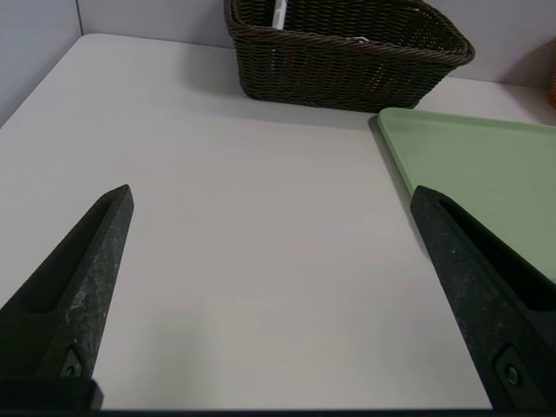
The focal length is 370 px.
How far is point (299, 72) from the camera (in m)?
0.44
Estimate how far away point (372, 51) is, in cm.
40.4
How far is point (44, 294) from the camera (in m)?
0.08
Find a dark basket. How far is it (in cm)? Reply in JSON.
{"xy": [346, 69], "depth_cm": 43.7}
